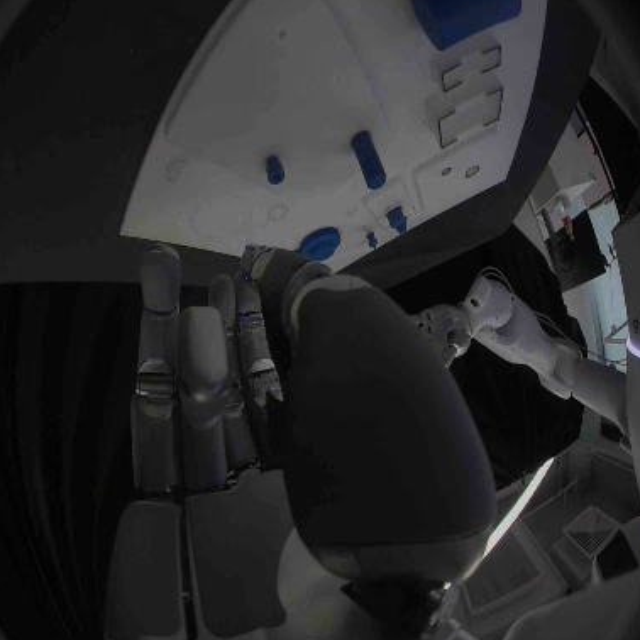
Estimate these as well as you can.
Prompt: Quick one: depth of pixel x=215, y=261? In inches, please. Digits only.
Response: 11.1

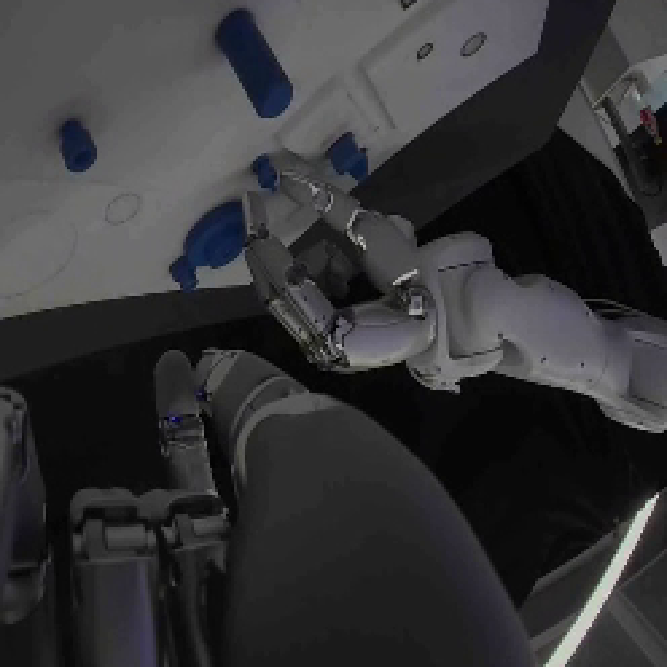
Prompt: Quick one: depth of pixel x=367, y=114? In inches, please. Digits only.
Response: 10.9

